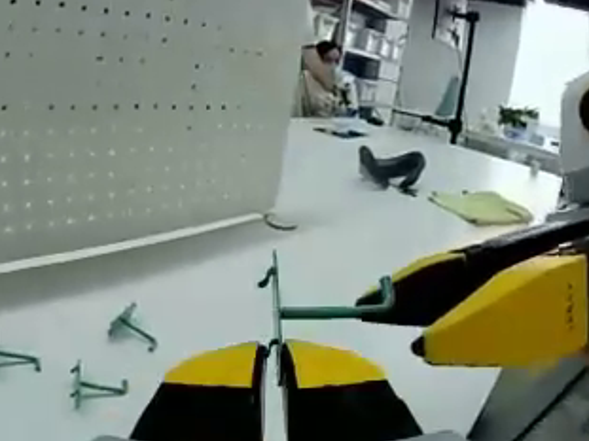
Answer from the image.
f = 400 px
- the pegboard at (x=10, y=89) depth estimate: 11.6 in.
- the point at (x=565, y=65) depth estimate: 168.0 in.
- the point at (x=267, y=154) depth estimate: 24.1 in.
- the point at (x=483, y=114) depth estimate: 136.1 in.
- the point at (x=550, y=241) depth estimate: 6.0 in.
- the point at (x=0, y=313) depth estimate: 11.8 in.
